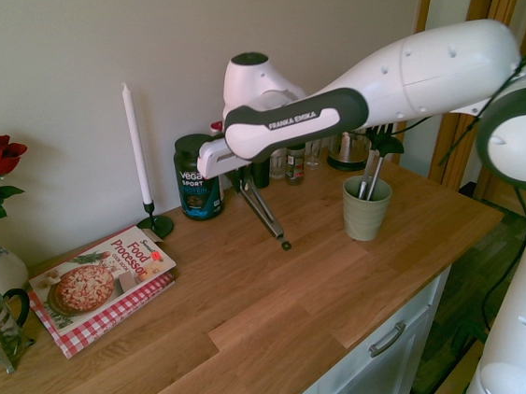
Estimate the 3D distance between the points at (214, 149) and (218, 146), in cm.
1.4
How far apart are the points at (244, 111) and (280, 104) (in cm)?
7.0
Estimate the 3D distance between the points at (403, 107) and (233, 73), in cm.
31.6
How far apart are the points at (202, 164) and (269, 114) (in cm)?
25.5
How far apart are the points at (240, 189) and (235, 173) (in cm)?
6.5
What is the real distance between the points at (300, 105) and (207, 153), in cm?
28.1
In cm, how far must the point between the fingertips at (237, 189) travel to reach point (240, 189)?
1.6
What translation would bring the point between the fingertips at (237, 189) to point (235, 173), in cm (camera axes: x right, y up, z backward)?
0.0, 4.2, 6.5
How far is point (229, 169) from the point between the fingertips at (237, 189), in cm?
11.2
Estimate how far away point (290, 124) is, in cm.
56.0
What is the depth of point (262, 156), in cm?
62.0
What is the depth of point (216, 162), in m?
0.784
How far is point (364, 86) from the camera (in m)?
0.502
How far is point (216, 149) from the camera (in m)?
0.764
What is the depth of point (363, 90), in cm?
50.2
